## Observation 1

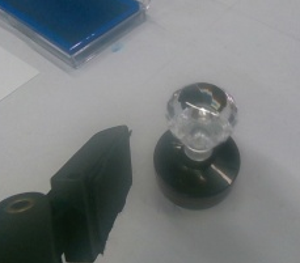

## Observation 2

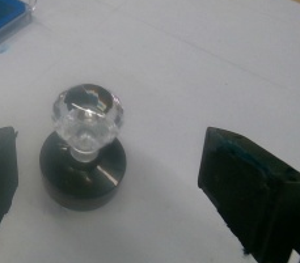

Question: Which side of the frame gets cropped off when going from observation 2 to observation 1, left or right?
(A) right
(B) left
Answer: (A)

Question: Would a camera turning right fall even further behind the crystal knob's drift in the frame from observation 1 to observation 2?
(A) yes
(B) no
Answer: (A)

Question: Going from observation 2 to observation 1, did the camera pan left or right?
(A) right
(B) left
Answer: (B)

